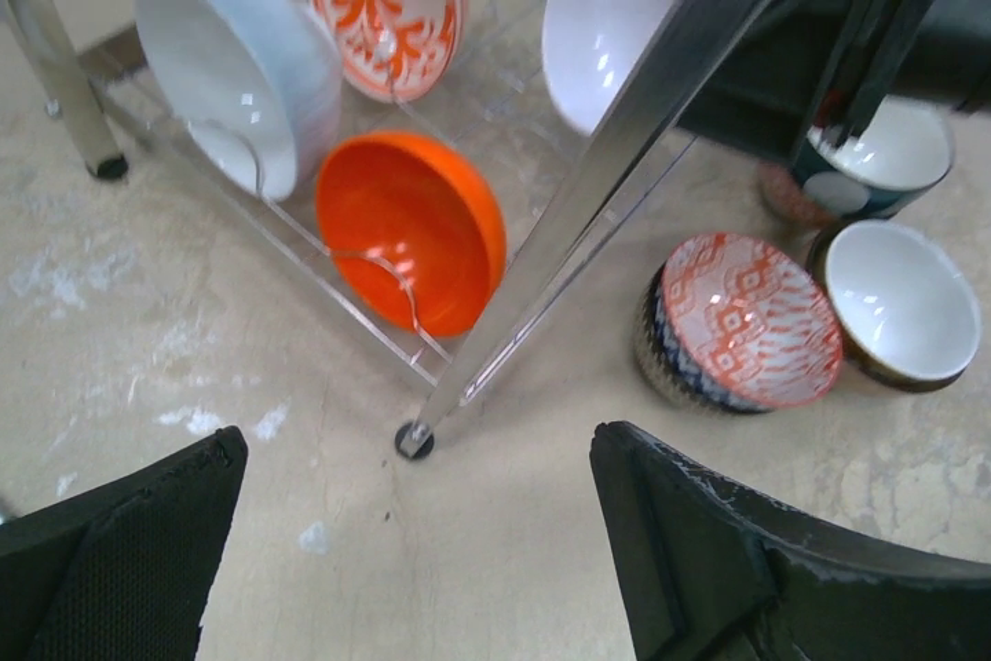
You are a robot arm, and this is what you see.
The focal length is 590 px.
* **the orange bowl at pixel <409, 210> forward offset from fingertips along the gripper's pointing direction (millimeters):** 176
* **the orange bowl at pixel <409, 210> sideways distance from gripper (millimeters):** left: 19
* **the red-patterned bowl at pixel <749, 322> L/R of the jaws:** right
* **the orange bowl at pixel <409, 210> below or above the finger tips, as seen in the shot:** above
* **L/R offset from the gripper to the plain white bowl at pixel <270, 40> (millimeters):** left: 78
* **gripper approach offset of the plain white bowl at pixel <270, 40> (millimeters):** 197
